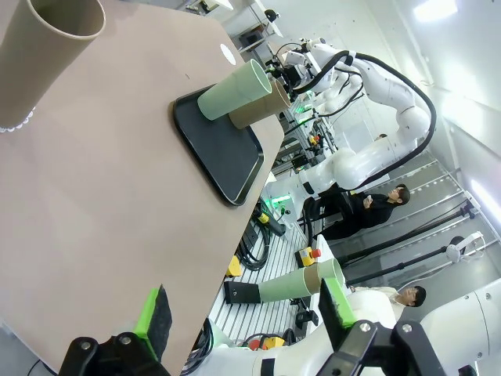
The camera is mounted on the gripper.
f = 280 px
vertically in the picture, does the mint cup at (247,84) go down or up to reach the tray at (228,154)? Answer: Down
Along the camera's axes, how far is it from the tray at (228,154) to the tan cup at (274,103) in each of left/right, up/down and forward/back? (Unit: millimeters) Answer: 113 millimetres right, 136 millimetres up and 26 millimetres forward
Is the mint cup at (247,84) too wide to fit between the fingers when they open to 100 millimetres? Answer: No
